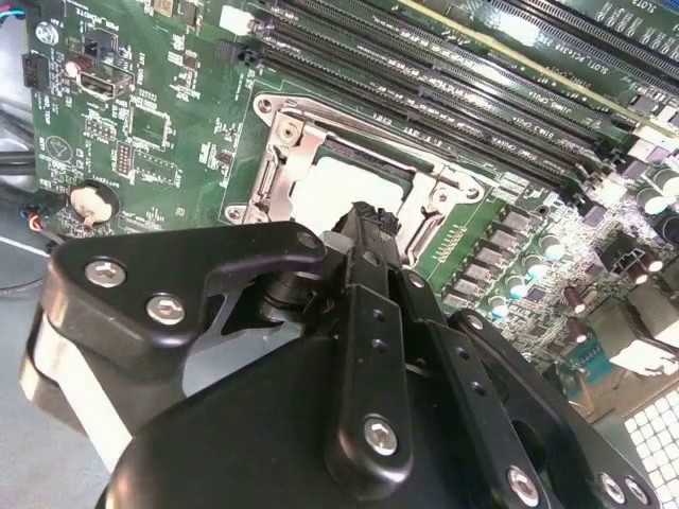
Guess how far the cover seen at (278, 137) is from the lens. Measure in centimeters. The range from the camera to the cover seen at (278, 137) is 17cm.
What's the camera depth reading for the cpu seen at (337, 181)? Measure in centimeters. The cpu seen at (337, 181) sits 18cm from the camera.
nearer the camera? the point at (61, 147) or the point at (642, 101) Measured from the camera, the closer of the point at (61, 147) and the point at (642, 101) is the point at (642, 101).
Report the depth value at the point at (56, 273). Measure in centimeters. Looking through the camera, the point at (56, 273) is about 7cm away.
